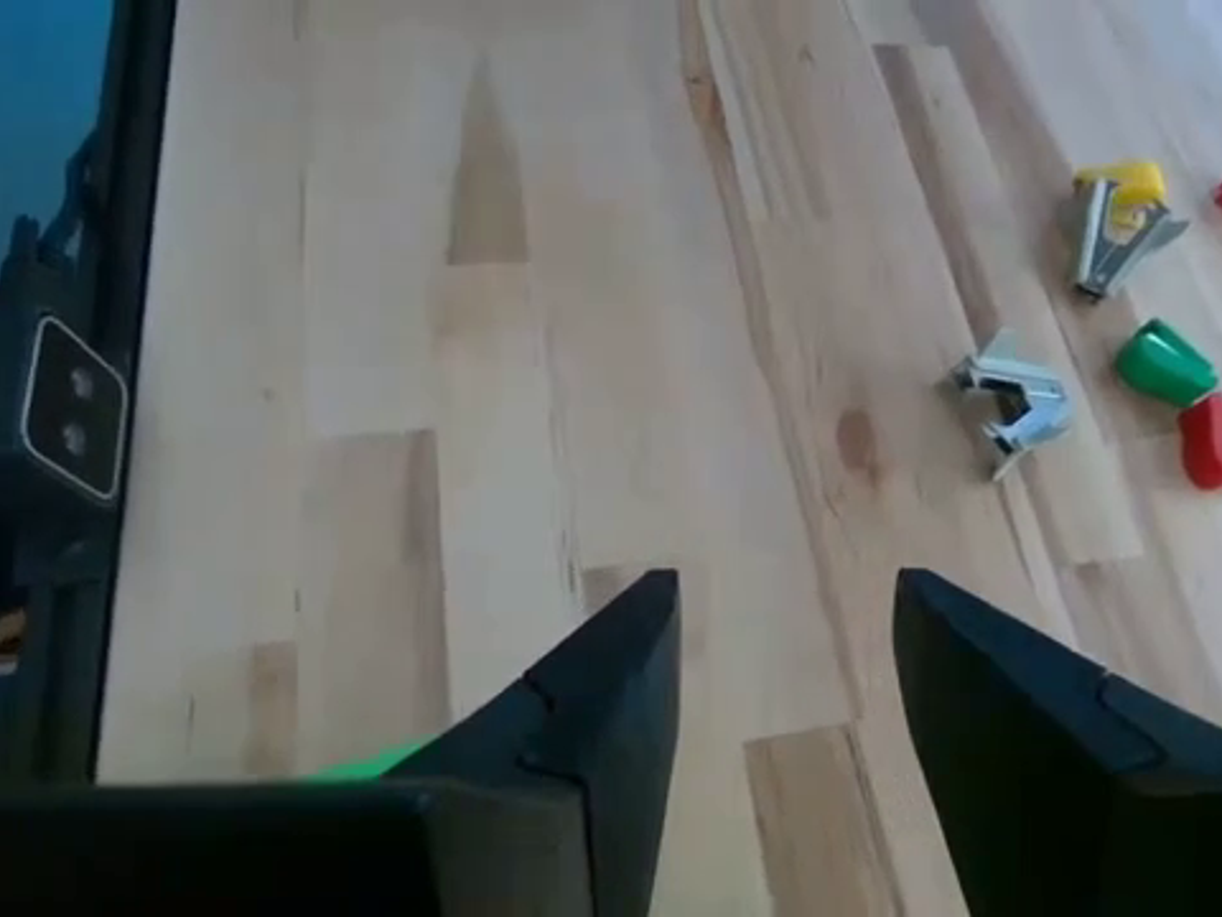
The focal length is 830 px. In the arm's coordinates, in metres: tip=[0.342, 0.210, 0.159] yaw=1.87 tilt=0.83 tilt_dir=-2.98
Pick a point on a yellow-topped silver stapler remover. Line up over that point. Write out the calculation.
Yellow-topped silver stapler remover: at (1118, 238)
Spot straight below the gripper: (676, 750)
Gap right in the image: about 0.199 m
Gap up in the image: about 0.230 m
Image right, in the arm's axes = (cos(yaw), sin(yaw)) = (cos(1.87), sin(1.87)) = (-0.295, 0.956)
Image up, in the arm's axes = (-sin(yaw), cos(yaw)) = (-0.956, -0.295)
Move = gap right * image right + gap up * image up = 0.199 * (-0.295, 0.956) + 0.230 * (-0.956, -0.295) = (-0.279, 0.122) m
Target = tip + move = (0.342, 0.210) + (-0.279, 0.122) = (0.063, 0.332) m
Distance to move = sqrt((-0.279)^2 + 0.122^2) = 0.305 m
Already lined up (within 0.02 m)? 0.305 >= 0.02, so no
